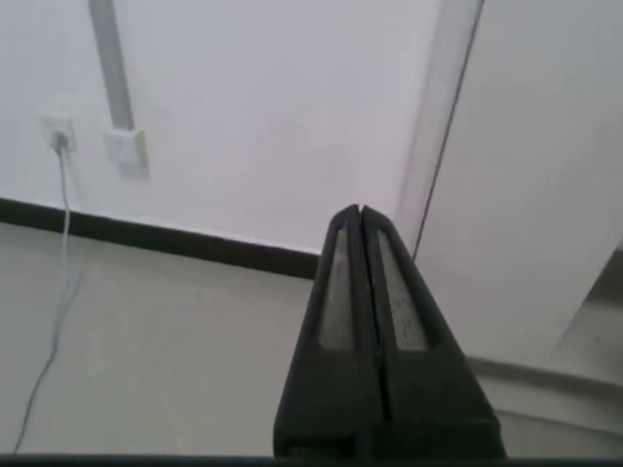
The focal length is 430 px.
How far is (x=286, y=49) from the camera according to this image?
0.550 meters

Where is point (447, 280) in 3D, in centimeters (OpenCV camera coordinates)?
(14.9, 5.2, 45.8)

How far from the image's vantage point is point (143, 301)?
0.695 meters

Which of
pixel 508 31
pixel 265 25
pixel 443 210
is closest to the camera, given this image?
pixel 508 31

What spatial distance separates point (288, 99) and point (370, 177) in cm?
16.2

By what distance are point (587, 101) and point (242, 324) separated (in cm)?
53.5

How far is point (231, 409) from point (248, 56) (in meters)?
0.474

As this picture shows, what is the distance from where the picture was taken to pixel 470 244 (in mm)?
425

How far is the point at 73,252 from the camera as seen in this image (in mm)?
764

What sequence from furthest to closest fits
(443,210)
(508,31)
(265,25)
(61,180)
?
(61,180) > (265,25) > (443,210) > (508,31)

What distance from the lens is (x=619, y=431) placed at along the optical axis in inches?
22.69

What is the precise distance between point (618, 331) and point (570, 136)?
1.193 feet

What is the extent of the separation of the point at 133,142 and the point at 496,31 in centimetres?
52.6

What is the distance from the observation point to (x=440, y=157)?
1.229ft

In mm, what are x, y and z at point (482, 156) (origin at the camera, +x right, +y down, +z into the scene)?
(151, -68, 368)

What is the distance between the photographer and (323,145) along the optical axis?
0.614 metres

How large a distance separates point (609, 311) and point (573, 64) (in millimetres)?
422

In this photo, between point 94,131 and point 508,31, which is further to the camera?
point 94,131

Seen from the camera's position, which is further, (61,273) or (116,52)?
(61,273)

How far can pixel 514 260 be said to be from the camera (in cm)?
42.8

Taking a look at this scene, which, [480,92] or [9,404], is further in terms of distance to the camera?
[9,404]

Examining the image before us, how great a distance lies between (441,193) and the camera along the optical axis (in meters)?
0.394

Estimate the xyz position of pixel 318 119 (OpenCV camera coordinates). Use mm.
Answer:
(10, -159, 593)
